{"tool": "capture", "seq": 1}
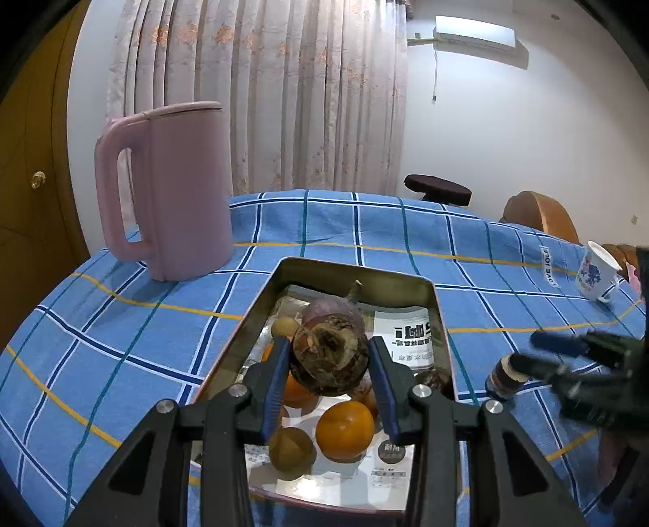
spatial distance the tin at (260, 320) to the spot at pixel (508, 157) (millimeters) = 2765
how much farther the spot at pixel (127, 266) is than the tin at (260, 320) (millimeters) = 64
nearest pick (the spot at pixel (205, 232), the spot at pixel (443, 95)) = spot at pixel (205, 232)
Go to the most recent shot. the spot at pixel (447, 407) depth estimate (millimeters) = 67
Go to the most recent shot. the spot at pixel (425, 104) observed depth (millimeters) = 1915
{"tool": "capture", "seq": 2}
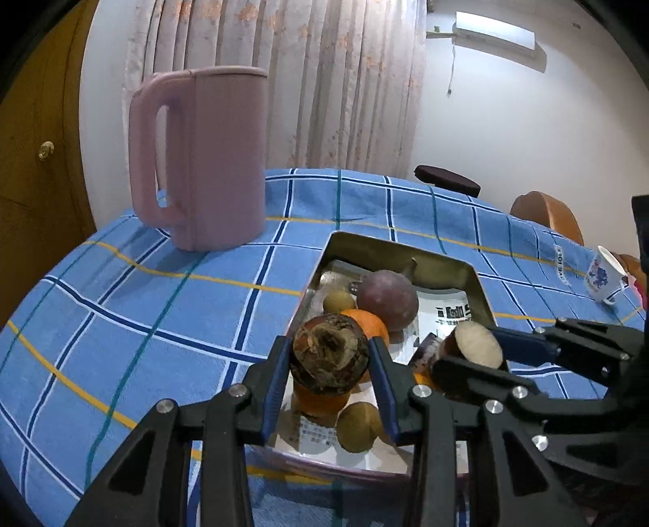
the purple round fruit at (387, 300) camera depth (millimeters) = 178
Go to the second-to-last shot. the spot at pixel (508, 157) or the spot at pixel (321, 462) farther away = spot at pixel (508, 157)
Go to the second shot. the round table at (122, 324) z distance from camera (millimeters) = 163
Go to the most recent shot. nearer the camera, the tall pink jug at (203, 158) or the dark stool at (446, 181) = tall pink jug
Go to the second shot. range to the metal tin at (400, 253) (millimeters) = 238
